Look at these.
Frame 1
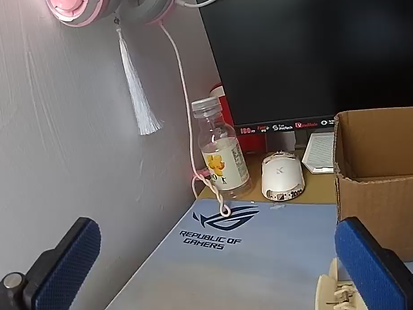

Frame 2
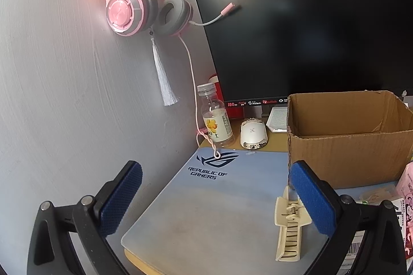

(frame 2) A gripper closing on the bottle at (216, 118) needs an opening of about 6 centimetres.
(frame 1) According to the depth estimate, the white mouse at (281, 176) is 38 centimetres from the camera.
